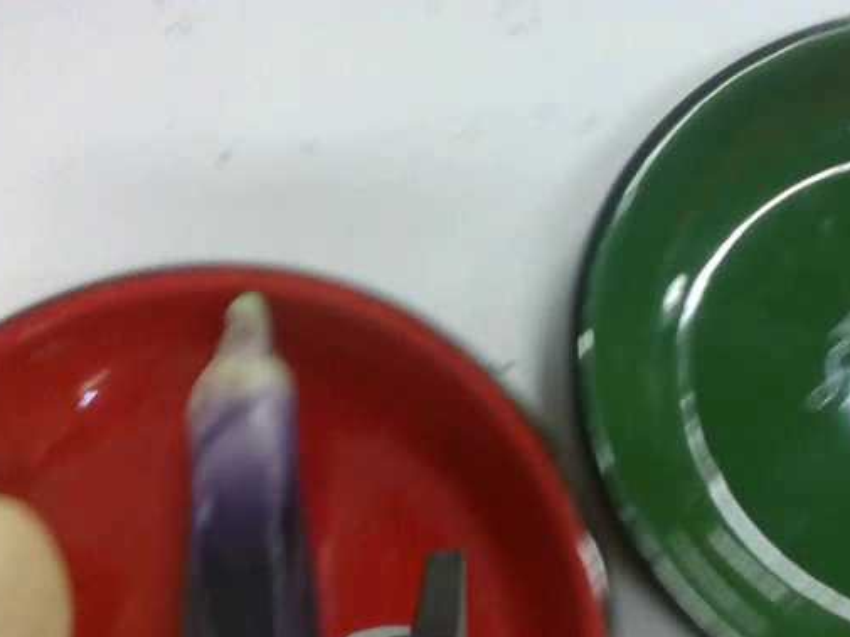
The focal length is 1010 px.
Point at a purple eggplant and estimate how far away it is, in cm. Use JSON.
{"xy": [251, 602], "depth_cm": 26.9}
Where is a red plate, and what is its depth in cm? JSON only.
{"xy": [423, 459], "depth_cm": 30.3}
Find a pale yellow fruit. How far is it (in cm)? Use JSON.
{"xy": [22, 583], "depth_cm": 27.0}
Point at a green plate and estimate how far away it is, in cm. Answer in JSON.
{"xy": [793, 432], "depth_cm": 30.3}
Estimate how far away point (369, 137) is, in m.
0.354
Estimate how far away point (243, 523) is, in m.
0.277
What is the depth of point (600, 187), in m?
0.339
